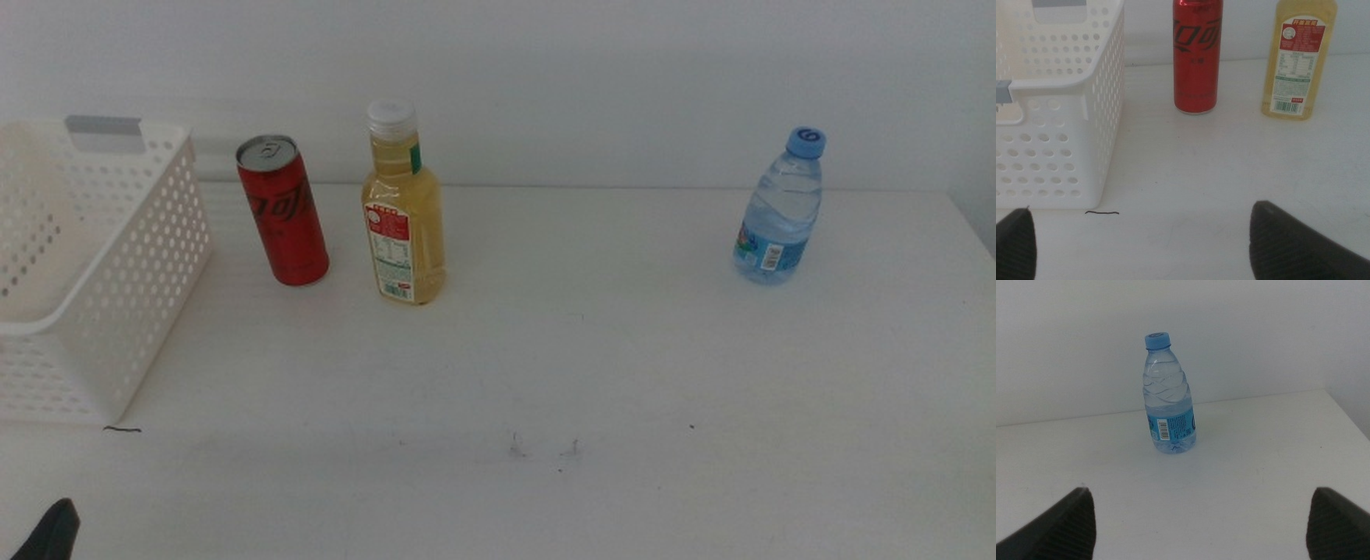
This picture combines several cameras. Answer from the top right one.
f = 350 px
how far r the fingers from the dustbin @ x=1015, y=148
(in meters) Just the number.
0.200
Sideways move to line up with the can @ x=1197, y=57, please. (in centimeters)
7.3 right
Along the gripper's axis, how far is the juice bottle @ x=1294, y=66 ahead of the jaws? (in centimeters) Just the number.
28.6
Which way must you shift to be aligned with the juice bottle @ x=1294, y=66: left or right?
right
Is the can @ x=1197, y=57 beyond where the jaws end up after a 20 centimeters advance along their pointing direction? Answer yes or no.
Yes.
